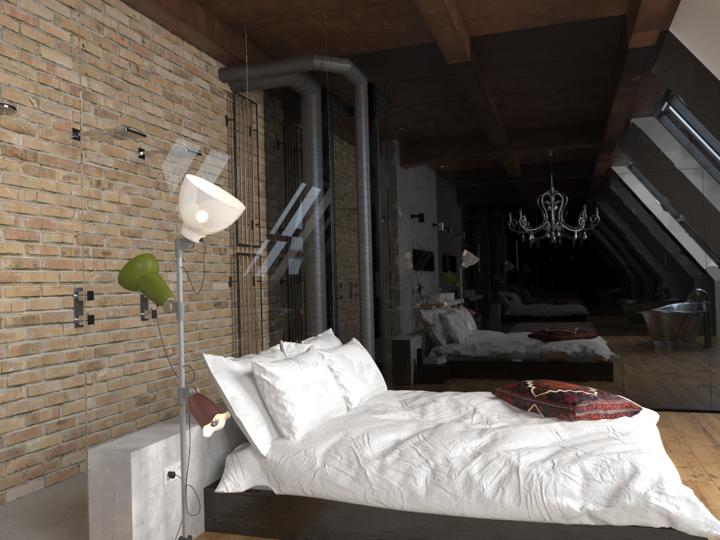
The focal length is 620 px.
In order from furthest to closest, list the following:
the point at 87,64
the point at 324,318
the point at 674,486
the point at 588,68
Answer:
the point at 588,68, the point at 324,318, the point at 87,64, the point at 674,486

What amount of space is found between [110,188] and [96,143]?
20 centimetres

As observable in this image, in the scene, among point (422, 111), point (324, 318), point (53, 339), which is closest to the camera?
point (53, 339)

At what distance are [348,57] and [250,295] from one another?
325 cm

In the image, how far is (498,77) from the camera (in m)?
5.66

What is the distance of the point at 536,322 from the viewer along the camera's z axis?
5.53 metres

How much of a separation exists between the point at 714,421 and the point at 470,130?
10.2 feet

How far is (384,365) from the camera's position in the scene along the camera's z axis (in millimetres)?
5960

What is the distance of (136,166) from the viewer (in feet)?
9.29

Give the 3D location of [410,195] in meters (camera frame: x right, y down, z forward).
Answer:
(0.48, -0.70, 5.90)

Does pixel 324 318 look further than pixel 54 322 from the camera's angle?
Yes

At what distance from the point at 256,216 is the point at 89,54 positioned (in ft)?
5.04

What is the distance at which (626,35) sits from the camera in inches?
210

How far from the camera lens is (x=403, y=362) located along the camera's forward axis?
19.4 ft

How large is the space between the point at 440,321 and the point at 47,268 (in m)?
3.39

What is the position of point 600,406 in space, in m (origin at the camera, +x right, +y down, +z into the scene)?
(1.23, 0.70, 3.20)

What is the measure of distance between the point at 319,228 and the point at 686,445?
3.00 metres

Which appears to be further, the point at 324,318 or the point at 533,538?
the point at 324,318

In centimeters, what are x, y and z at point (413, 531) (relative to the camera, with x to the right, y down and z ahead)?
(22, 108, 258)

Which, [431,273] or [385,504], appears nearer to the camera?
[385,504]

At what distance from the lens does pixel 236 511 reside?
9.31ft

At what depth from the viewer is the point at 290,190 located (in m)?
4.43

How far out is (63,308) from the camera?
3.77 metres
